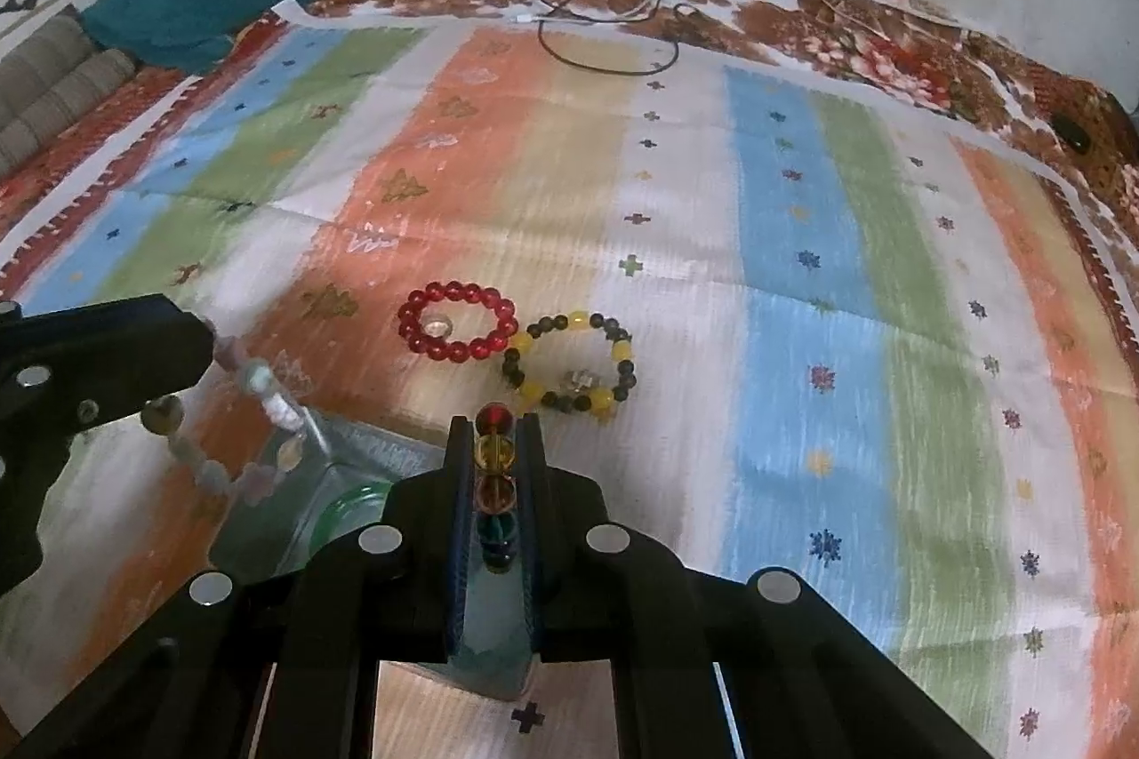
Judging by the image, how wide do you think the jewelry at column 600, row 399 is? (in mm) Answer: 80
